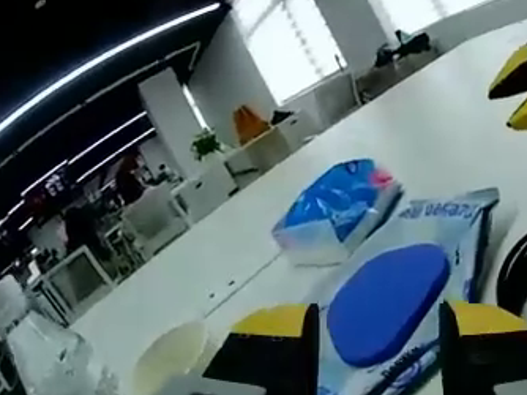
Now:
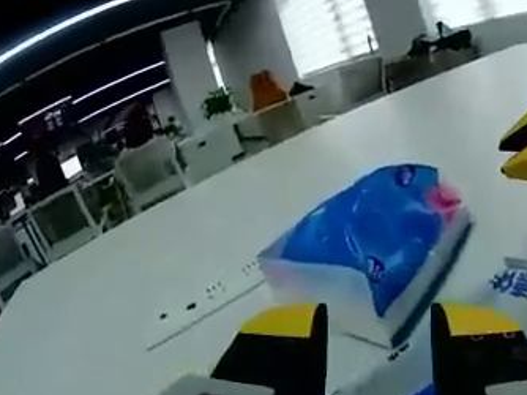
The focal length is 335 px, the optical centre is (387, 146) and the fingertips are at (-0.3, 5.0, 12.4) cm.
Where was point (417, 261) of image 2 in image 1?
[361, 214]
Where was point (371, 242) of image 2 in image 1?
[334, 204]
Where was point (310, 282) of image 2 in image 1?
[303, 236]
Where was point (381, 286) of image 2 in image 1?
[339, 226]
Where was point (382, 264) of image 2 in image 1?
[339, 214]
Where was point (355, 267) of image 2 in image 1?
[324, 218]
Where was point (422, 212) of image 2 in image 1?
[367, 187]
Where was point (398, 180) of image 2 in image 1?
[347, 169]
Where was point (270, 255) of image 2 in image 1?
[281, 227]
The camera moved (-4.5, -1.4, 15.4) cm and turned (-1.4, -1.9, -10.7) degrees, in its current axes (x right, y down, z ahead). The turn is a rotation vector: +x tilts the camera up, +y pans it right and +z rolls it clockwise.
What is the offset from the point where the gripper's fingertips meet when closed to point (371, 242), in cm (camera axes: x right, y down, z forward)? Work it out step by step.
In image 1: (334, 204)
Lens distortion: small
Corrected for the turn = (334, 204) rotated by (1.4, 1.9, 10.7) degrees = (336, 186)
Disparity in y = 186 - 242 = -56 px
Pixels from centre = 186 - 146 = 40 px
Depth = (focal length * move down - pixels from centre * move ahead) / disparity = (335 * (-1.4) - 40 * 15.4) / (-56) = (-469 - 616) / (-56) = -1085 / (-56) = 19.4 cm
Right of the camera: about -0.9 cm
Down from the camera: about 5.7 cm
From the fingertips = (right, down, depth) - fingertips = (-0.9, 5.7, 19.4) - (-0.3, 5.0, 12.4) = (-0.6, 0.7, 7.0) cm
If I closed now, would that point be between the fingertips? no
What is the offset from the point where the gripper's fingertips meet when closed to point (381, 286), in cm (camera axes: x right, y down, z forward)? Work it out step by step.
In image 1: (339, 226)
Lens distortion: small
Corrected for the turn = (339, 226) rotated by (1.4, 1.9, 10.7) degrees = (337, 208)
Disparity in y = 208 - 286 = -78 px
Pixels from centre = 208 - 146 = 62 px
Depth = (focal length * move down - pixels from centre * move ahead) / disparity = (335 * (-1.4) - 62 * 15.4) / (-78) = (-469 - 954.8) / (-78) = -1423.8 / (-78) = 18.3 cm
Right of the camera: about -0.4 cm
Down from the camera: about 8.1 cm
From the fingertips = (right, down, depth) - fingertips = (-0.4, 8.1, 18.3) - (-0.3, 5.0, 12.4) = (-0.1, 3.1, 5.9) cm
If I closed now, would that point be between the fingertips? no
